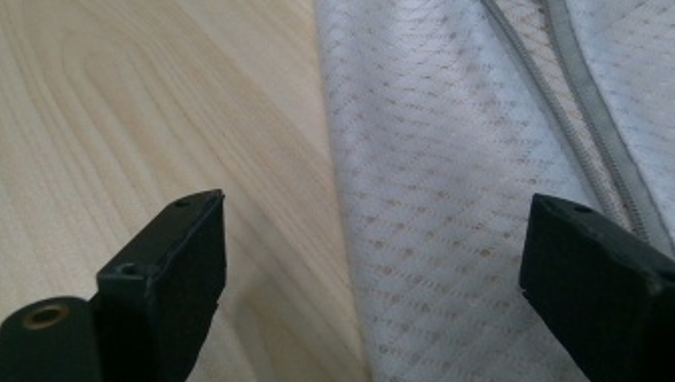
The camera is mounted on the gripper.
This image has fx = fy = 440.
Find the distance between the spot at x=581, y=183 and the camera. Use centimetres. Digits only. 12
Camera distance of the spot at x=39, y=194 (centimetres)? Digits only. 12
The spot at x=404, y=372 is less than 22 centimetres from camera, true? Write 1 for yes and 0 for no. 1
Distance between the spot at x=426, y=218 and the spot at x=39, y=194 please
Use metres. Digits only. 0.11
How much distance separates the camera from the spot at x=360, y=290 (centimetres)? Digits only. 11
